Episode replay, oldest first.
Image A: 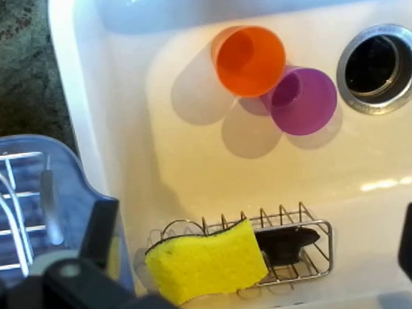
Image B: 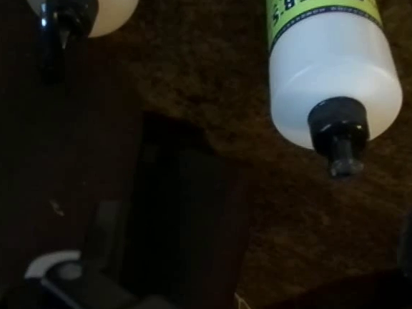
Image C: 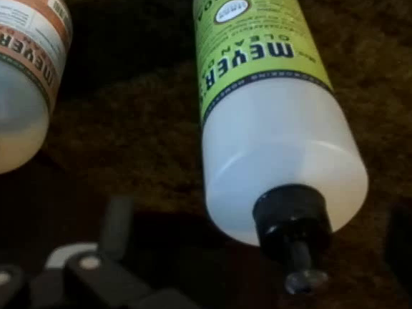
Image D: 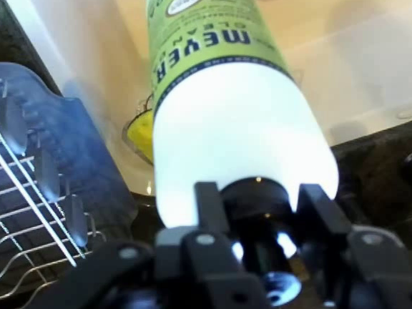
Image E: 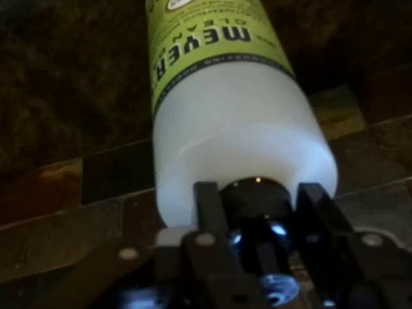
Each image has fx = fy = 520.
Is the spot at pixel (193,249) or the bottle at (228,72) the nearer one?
spot at pixel (193,249)
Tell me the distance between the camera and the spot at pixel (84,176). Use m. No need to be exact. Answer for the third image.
0.43
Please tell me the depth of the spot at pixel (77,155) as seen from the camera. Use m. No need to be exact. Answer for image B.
0.32
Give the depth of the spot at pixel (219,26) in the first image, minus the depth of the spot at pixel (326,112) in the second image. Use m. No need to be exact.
0.38
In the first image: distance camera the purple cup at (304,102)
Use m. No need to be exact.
0.63
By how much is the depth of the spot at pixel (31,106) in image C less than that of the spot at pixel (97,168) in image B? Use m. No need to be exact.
0.09
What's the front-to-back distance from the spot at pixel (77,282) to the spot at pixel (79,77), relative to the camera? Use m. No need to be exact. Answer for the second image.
0.24
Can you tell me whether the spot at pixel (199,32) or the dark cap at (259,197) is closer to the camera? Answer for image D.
dark cap at (259,197)
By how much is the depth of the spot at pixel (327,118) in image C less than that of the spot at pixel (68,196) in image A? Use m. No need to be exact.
0.21
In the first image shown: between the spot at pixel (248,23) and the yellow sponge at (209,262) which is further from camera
spot at pixel (248,23)
